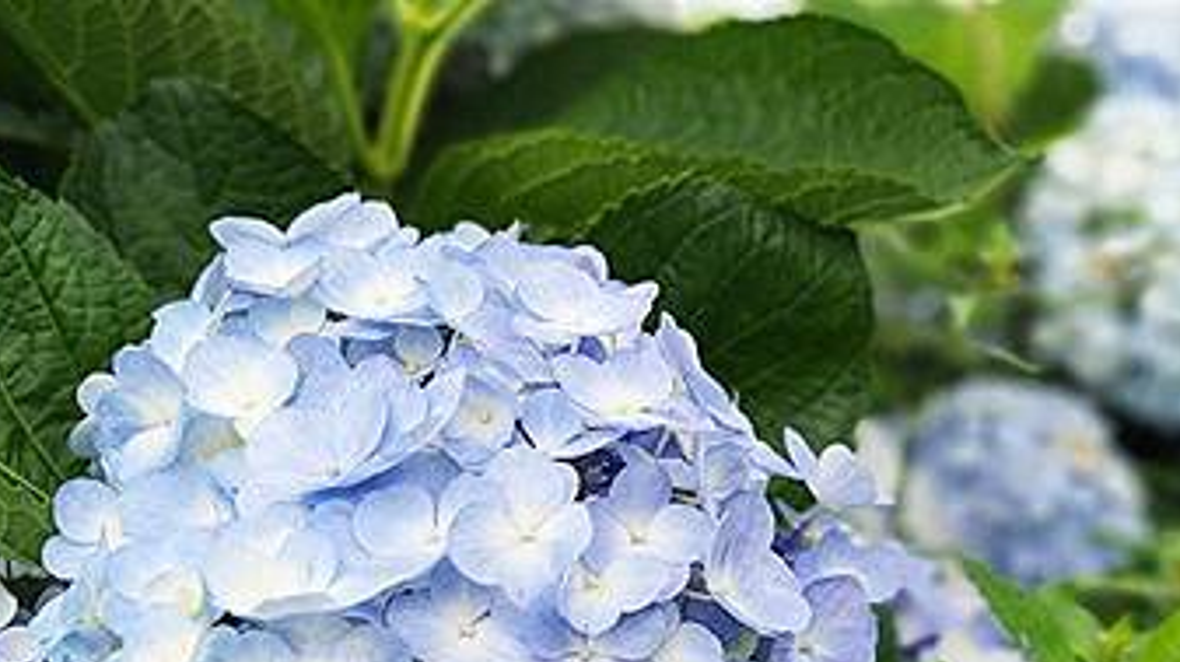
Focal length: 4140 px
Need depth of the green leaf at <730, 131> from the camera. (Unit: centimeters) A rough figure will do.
Around 100 centimeters.
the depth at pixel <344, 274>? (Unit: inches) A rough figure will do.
Around 31 inches.
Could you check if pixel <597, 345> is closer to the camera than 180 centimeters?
Yes.
